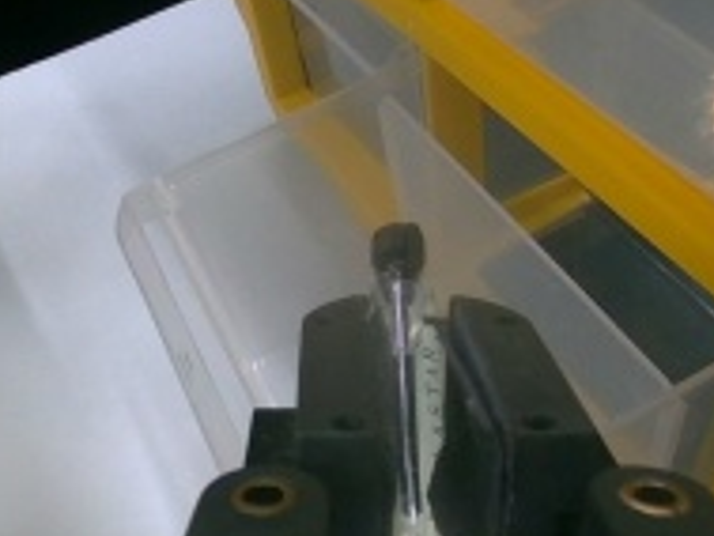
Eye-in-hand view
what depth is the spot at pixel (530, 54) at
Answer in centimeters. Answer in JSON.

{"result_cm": 18.5}

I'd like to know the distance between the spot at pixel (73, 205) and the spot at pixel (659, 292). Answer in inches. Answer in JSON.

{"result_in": 9.9}

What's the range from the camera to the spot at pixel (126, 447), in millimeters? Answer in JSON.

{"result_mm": 279}

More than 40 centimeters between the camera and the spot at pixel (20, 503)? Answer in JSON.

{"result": false}

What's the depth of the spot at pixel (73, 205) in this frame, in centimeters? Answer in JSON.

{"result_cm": 37.1}

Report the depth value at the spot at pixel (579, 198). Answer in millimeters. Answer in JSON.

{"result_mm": 286}

